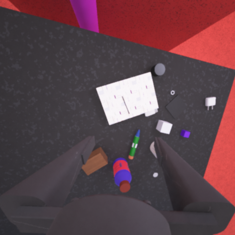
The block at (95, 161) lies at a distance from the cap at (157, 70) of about 344 mm.
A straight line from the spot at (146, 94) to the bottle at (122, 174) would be 259 mm long.
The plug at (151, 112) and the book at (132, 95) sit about 94 mm from each other.
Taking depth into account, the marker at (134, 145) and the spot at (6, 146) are 386 mm apart.
